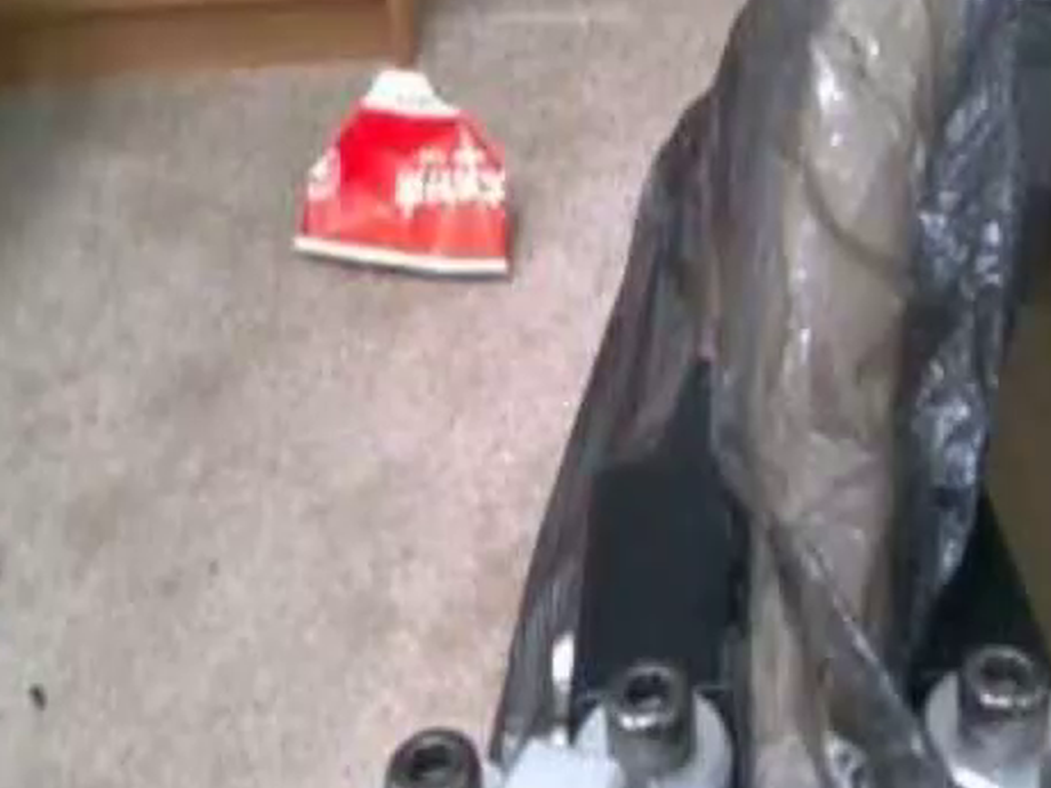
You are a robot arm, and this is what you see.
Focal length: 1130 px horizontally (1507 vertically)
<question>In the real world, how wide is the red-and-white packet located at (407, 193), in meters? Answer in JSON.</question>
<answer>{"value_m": 0.148}</answer>
